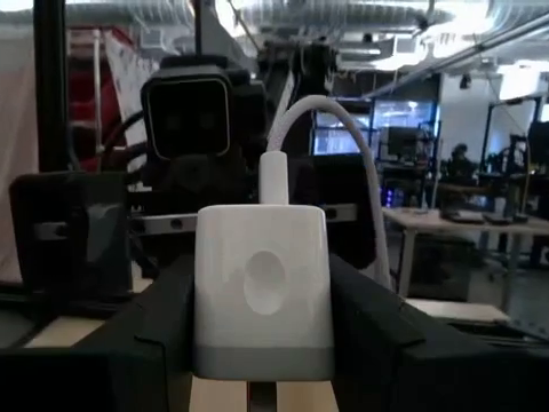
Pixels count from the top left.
- Does a 0.5 in opening suffice to grasp the white charger block located at (x=263, y=322) across its width?
= nope
